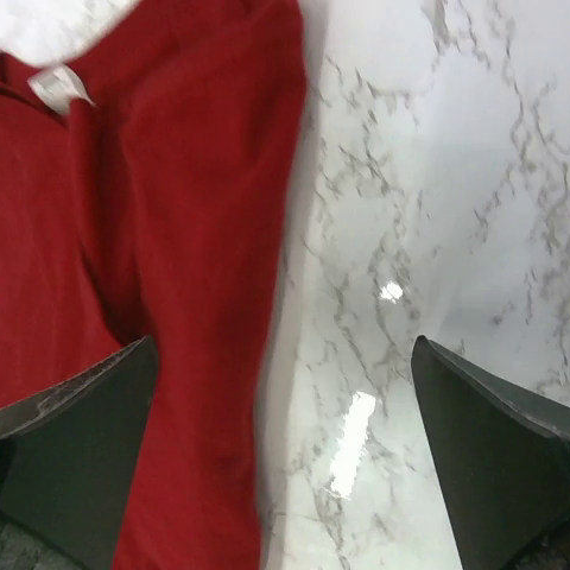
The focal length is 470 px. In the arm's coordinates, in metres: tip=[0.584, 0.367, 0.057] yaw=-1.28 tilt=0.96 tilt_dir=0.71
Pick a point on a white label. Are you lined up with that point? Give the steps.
White label: at (59, 86)
Going straight down, the gripper lands at: (328, 338)
Offset right in the image ≈ -0.134 m
Offset up in the image ≈ 0.117 m
Image right, in the arm's axes = (cos(yaw), sin(yaw)) = (cos(-1.28), sin(-1.28)) = (0.287, -0.958)
Image up, in the arm's axes = (-sin(yaw), cos(yaw)) = (0.958, 0.287)
Move = offset right · image right + offset up · image up = -0.134 · (0.287, -0.958) + 0.117 · (0.958, 0.287) = (0.074, 0.162) m
Goal = tip + move = (0.584, 0.367) + (0.074, 0.162) = (0.658, 0.529) m
Length of the move = √(0.074² + 0.162²) = 0.178 m
Lined up (within 0.02 m)? 0.178 ≥ 0.02, so no
